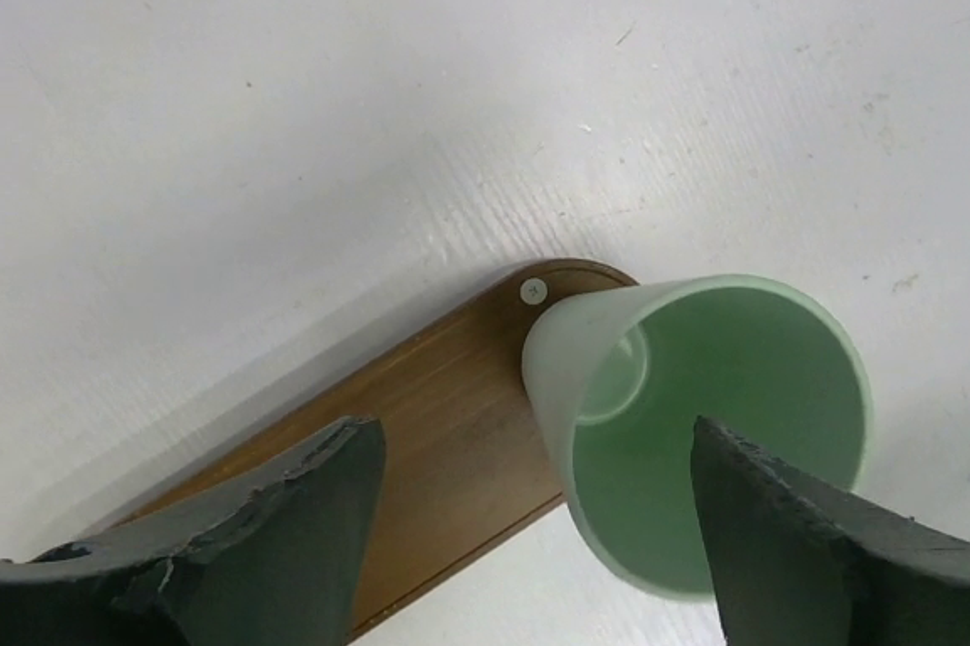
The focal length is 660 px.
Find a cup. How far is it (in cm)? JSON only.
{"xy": [625, 364], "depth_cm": 29.7}
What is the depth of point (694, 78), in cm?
30.8
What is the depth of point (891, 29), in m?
0.323
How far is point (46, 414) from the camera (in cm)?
27.5
